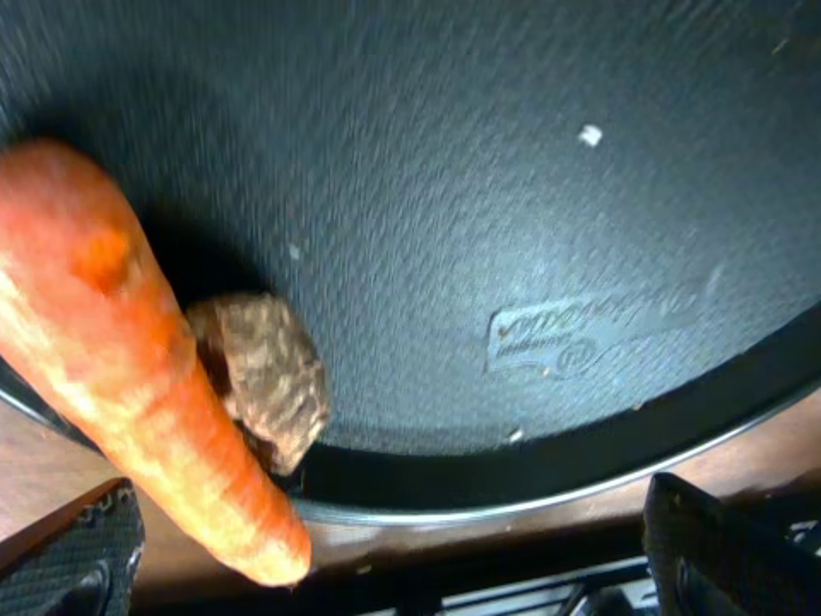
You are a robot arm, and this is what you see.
(1) to point at the carrot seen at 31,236 how must the gripper move in left right and up down
In mm, please.
Solution: 57 mm left, 44 mm up
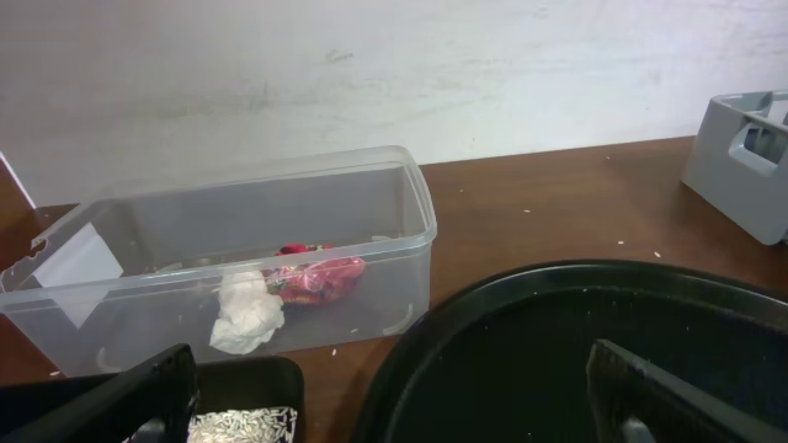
(2) to point at the shallow black tray seen at 480,382 how must the gripper move in left right and up down
In mm, please.
Solution: 60 mm right, 149 mm down
